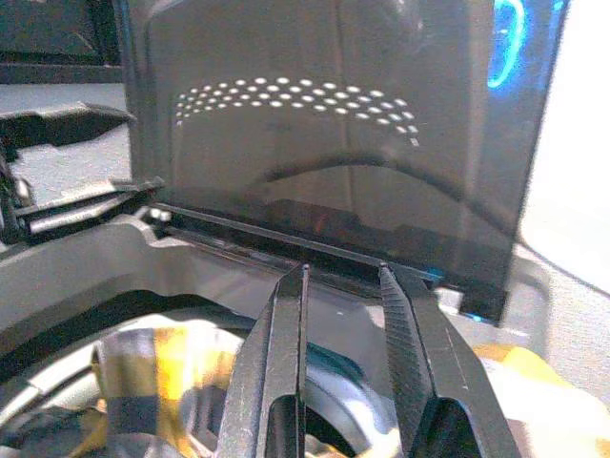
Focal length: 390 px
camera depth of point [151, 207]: 453 mm
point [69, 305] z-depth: 409 mm
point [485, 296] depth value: 255 mm
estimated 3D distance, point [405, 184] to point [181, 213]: 260 mm
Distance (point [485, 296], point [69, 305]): 403 mm
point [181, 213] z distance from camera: 435 mm
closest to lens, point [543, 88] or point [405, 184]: point [543, 88]
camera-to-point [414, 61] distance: 260 mm
